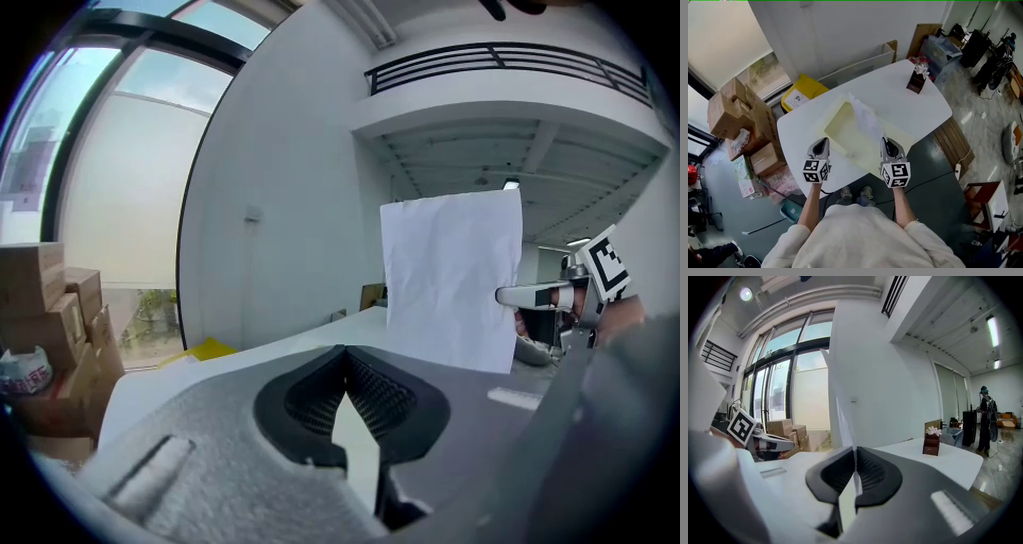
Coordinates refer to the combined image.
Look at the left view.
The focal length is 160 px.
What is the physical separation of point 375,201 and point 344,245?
815mm

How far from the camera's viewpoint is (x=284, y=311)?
1.114m

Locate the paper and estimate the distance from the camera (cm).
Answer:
(452, 281), 20.0 cm

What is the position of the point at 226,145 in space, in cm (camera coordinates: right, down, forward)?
(-62.6, -67.2, 63.5)

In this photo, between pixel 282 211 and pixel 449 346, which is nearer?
pixel 449 346

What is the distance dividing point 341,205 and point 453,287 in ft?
4.561

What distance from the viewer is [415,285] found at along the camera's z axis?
0.226 m

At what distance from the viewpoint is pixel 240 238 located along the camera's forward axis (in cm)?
81.5

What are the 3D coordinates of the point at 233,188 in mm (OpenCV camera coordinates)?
(-594, -441, 728)

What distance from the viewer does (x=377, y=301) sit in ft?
6.863

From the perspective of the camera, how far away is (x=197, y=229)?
0.622 m

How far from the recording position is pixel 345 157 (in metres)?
1.378

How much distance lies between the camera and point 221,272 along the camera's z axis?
0.750 meters

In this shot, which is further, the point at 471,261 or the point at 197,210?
the point at 197,210

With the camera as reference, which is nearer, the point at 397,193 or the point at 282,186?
the point at 282,186

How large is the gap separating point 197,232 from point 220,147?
479 mm

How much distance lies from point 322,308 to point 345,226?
0.809 metres

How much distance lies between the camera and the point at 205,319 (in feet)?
2.270
